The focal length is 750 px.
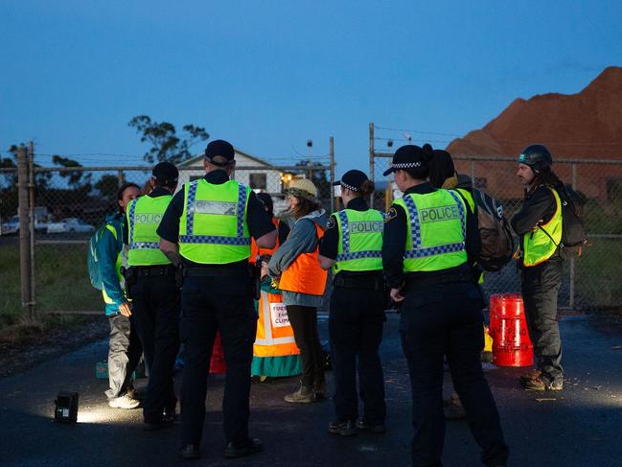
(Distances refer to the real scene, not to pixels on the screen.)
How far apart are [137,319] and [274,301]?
1.86 m

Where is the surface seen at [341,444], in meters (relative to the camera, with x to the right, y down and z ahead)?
(0.22, 1.50, 5.34)

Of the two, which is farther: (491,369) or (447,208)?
(491,369)

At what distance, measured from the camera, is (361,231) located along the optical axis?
18.2ft

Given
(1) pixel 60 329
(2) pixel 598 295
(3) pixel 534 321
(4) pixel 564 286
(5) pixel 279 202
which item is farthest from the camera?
(5) pixel 279 202

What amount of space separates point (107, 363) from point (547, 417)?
12.9ft

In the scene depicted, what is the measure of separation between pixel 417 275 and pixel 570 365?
4.27 m

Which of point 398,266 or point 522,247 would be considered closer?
point 398,266

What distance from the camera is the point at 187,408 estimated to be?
16.5ft

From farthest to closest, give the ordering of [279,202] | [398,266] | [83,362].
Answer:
[279,202], [83,362], [398,266]

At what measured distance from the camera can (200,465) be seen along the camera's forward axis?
4.92 metres

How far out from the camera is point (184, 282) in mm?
5113

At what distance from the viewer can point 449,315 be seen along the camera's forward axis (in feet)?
14.0

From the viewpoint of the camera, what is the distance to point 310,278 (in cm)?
638

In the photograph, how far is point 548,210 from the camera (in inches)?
266

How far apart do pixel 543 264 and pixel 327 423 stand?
2.52 m

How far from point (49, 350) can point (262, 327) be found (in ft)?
10.8

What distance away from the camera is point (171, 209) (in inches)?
200

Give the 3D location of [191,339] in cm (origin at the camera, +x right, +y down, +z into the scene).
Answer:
(-80, 71, 503)

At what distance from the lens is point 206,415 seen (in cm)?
623

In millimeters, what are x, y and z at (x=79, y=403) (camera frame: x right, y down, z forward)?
(-2065, 1510, 6685)

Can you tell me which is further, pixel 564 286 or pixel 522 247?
pixel 564 286

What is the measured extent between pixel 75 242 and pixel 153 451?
555 cm
